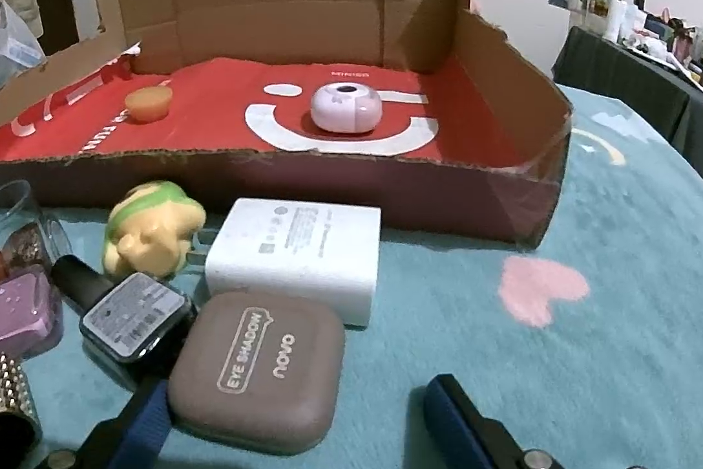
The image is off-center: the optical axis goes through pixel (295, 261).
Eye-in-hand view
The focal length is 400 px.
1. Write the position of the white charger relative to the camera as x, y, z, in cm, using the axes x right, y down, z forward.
(0.0, -0.9, 13.3)
